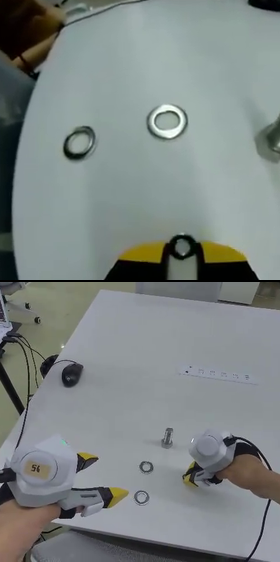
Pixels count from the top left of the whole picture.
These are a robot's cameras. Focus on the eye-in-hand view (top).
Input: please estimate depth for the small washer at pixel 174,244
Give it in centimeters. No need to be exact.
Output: 11 cm.
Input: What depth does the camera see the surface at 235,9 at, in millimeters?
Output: 284 mm.
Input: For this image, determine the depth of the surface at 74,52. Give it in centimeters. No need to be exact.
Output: 26 cm.
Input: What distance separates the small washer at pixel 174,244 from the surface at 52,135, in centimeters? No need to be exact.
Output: 15 cm.
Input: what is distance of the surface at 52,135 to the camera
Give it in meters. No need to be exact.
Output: 0.18 m.
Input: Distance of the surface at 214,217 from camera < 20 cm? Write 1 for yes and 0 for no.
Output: 1
